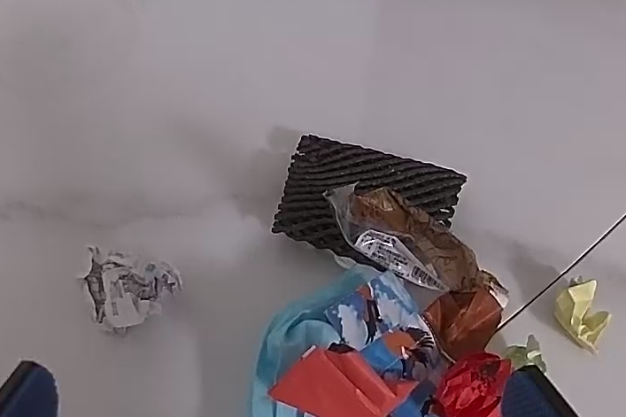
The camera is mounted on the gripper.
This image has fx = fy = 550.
[request] If the camera photo were rotated 360 degrees, which side of the grey paper ball located at [128, 287] would the red crumpled wrapper appear on: left or right?
[reply] right
[request] A crop window starts centred on the image; to move it farther from the red crumpled wrapper, should it slide right or left?
[reply] left
[request] Which direction would be a mistaken instruction for sliding from the grey paper ball located at [128, 287] over to the yellow paper ball located at [584, 313] in this image, right or left?
[reply] left
[request] Is the left half of the image free of the yellow paper ball located at [584, 313]?
[reply] yes
